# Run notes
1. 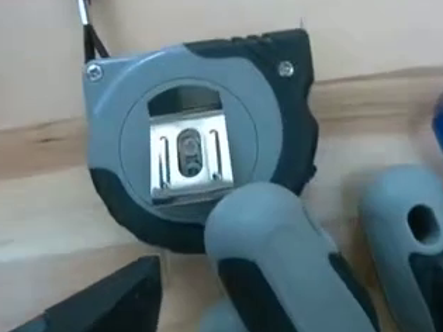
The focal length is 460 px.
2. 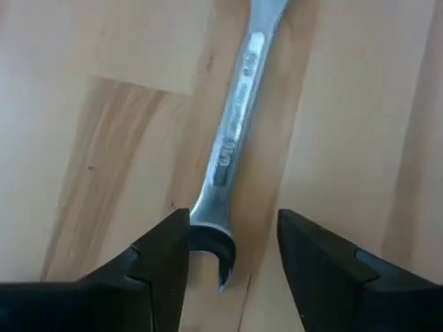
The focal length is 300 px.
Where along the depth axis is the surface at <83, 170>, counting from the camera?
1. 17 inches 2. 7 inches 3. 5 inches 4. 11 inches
3
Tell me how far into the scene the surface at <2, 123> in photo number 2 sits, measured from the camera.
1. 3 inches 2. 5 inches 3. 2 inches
2
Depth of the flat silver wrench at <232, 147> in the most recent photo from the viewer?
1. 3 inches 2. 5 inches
2
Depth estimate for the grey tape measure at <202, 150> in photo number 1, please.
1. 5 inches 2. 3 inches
1
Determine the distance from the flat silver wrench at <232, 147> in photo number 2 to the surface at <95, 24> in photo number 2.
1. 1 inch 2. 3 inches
2
